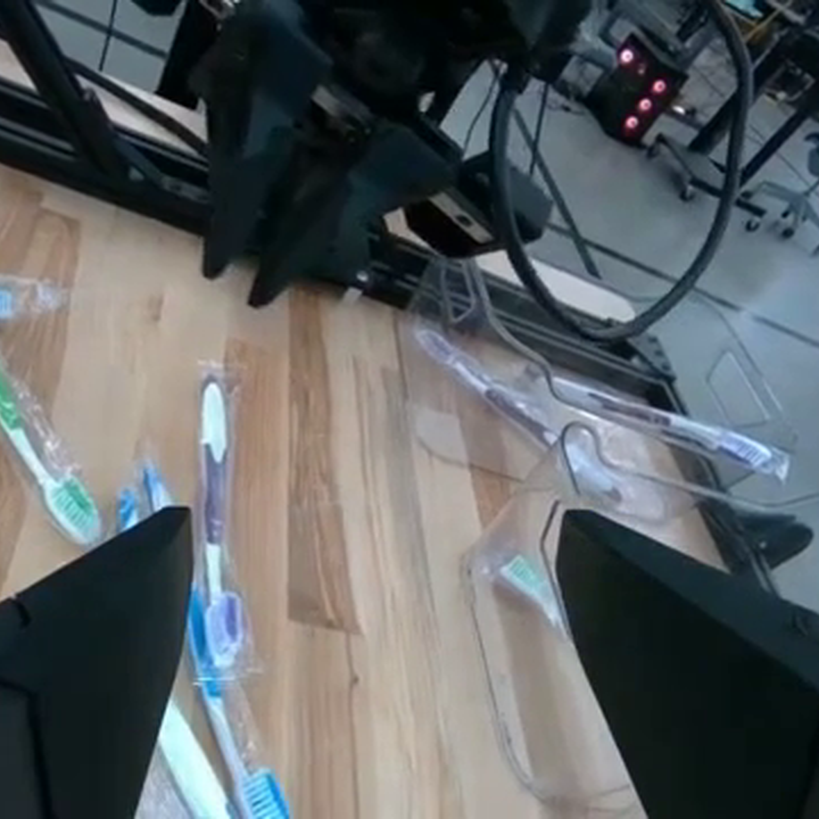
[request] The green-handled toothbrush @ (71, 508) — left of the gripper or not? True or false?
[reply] true
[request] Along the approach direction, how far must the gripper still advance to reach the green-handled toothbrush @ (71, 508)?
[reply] 212 millimeters
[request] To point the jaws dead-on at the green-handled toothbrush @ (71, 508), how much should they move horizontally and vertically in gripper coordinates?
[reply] left: 119 millimeters, down: 107 millimeters
